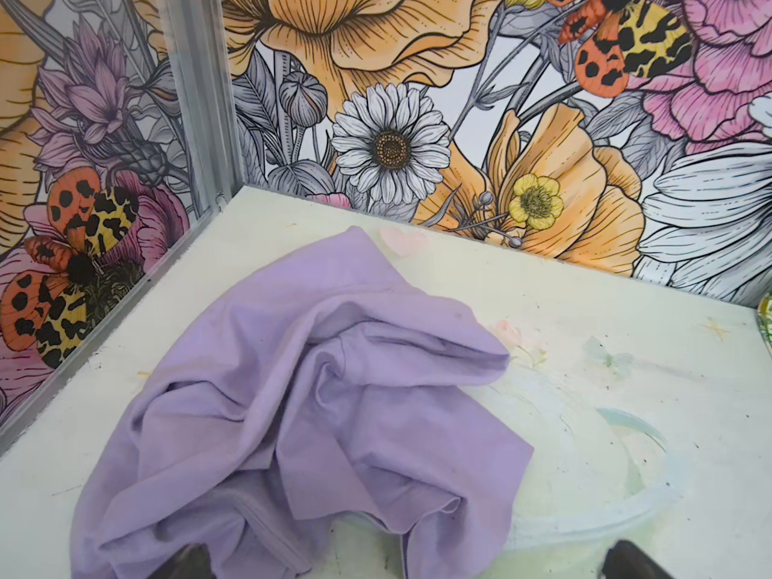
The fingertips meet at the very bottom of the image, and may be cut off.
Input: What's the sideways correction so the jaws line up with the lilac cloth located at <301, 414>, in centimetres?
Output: 5.5 left
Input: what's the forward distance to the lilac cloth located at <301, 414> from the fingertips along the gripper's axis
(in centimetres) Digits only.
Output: 11.4
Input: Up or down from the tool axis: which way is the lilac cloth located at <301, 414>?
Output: down
